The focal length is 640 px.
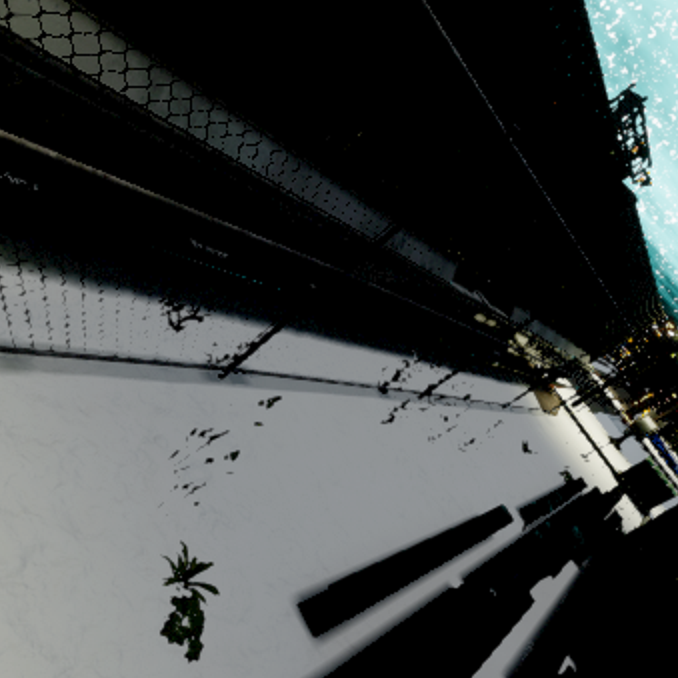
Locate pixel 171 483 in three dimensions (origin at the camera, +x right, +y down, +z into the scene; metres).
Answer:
(-1.18, 1.01, 4.34)

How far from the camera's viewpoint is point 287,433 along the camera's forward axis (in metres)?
6.16

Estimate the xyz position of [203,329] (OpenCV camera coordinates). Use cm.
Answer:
(-127, -8, 578)

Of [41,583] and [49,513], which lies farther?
[49,513]

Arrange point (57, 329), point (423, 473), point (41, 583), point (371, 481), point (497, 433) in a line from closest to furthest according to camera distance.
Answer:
point (41, 583)
point (57, 329)
point (371, 481)
point (423, 473)
point (497, 433)

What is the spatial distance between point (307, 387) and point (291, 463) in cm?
145

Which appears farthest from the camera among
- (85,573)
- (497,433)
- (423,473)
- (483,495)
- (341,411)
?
(497,433)

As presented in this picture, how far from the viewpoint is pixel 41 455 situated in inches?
141

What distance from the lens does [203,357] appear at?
5573 millimetres

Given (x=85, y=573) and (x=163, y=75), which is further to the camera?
(x=163, y=75)

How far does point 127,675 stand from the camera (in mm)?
3170

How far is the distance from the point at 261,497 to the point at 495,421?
9.26 m

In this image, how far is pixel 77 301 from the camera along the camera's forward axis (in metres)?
4.49

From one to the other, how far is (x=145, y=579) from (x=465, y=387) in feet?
32.3

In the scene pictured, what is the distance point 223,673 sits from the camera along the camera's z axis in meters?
3.69

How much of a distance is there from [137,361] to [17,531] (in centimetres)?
175

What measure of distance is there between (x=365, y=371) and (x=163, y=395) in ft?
13.7

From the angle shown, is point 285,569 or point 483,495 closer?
point 285,569

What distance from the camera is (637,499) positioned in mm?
21528

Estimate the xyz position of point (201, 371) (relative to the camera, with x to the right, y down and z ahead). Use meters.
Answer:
(-1.22, 0.28, 5.46)

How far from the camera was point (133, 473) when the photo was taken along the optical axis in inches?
162

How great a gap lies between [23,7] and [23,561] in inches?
107

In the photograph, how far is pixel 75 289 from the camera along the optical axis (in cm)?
456
